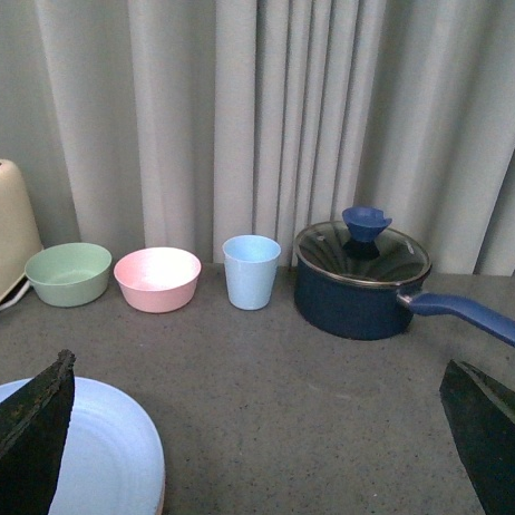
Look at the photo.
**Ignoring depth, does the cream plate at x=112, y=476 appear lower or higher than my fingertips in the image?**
In the image, the cream plate at x=112, y=476 appears lower than the fingertips.

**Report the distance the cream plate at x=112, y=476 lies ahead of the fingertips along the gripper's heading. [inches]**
It's 6.0 in.

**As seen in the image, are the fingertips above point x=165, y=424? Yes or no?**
Yes.

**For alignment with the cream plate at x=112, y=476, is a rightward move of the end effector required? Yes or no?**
No

